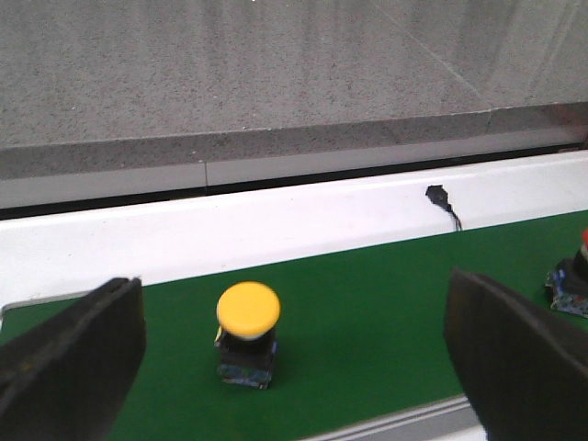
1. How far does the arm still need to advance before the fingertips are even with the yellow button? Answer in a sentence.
Along where the gripper points, the separation between its tips and the yellow button is 14.8 cm.
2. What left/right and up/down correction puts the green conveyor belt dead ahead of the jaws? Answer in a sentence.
To aim the arm at the green conveyor belt, jog it 5.4 cm right and 15.7 cm down.
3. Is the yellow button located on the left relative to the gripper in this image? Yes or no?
Yes
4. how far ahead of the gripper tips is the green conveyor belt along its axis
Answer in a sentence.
The along-axis distance from the fingertips to the green conveyor belt works out to 18.2 cm.
